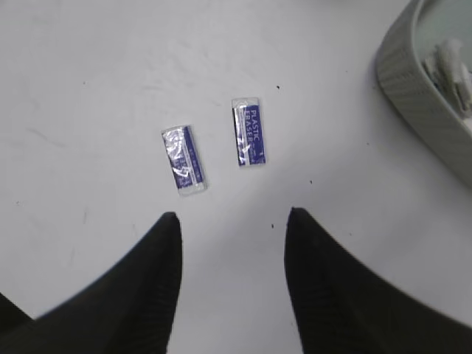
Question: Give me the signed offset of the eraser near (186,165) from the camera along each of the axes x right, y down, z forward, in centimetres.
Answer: [-3.7, 0.2, 26.2]

